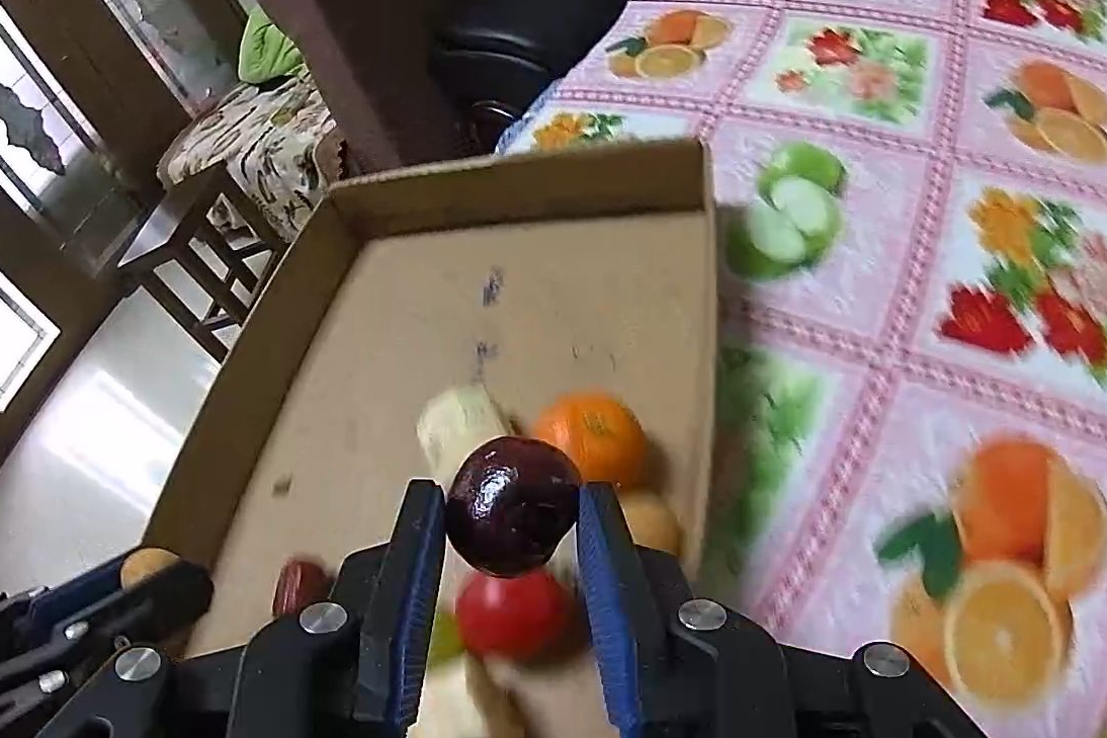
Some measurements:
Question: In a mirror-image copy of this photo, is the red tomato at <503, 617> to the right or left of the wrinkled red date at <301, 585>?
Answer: Left.

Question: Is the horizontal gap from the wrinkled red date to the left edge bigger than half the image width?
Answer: No.

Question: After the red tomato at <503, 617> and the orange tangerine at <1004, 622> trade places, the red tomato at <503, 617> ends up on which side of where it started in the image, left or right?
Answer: Right.

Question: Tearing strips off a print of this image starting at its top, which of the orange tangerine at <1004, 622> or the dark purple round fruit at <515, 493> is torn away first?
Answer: The dark purple round fruit.

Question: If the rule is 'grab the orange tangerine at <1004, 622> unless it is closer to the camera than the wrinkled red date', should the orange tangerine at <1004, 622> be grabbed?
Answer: No.

